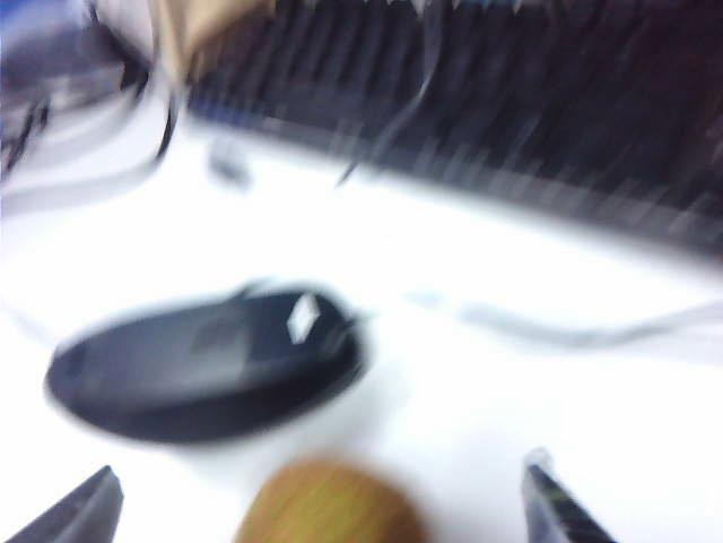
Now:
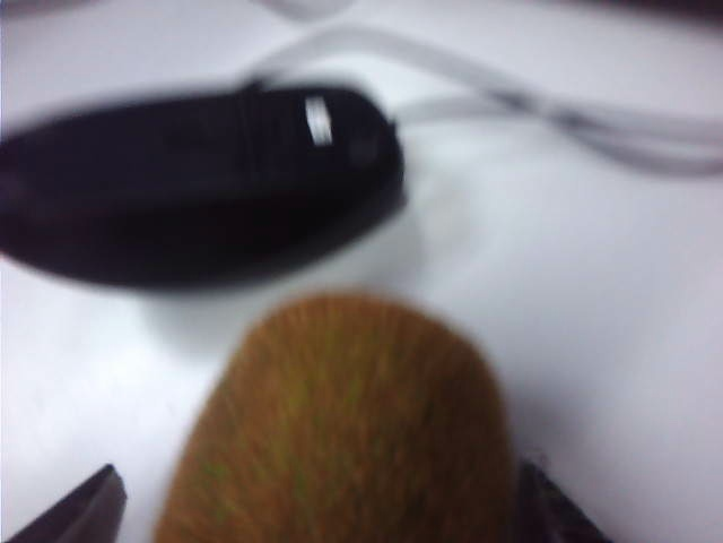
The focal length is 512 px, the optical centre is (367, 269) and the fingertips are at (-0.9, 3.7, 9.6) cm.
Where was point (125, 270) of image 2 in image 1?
[169, 435]
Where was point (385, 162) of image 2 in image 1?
[347, 349]
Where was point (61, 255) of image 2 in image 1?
[124, 426]
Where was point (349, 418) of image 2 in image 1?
out of view
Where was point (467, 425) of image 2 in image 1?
out of view
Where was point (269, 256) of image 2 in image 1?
[269, 418]
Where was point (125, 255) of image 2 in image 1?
[170, 424]
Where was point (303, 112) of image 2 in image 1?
[283, 314]
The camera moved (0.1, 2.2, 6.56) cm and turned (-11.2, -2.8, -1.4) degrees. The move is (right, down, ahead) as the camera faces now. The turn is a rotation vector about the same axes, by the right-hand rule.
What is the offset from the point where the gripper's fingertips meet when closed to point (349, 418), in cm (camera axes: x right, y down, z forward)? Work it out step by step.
Match in image 1: out of view, so can't triangulate
Depth by eye ≈ 7.0 cm
Right of the camera = (x - centre x) × depth / focal length = (349 - 367) × 7.0 / 512 = -0.2 cm
Down from the camera = (y - centre y) × depth / focal length = (418 - 269) × 7.0 / 512 = 2.0 cm
From the fingertips = (right, down, depth) - fingertips = (-0.2, 2.0, 7.0) - (-0.9, 3.7, 9.6) = (0.7, -1.7, -2.6) cm
If I closed now, would that point be between the fingertips? no
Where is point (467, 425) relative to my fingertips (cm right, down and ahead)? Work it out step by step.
Match in image 1: out of view, so can't triangulate
Depth by eye ≈ 7.8 cm
Right of the camera = (x - centre x) × depth / focal length = (467 - 367) × 7.8 / 512 = 1.5 cm
Down from the camera = (y - centre y) × depth / focal length = (425 - 269) × 7.8 / 512 = 2.4 cm
From the fingertips = (right, down, depth) - fingertips = (1.5, 2.4, 7.8) - (-0.9, 3.7, 9.6) = (2.4, -1.3, -1.8) cm
If I closed now, would that point be between the fingertips? no
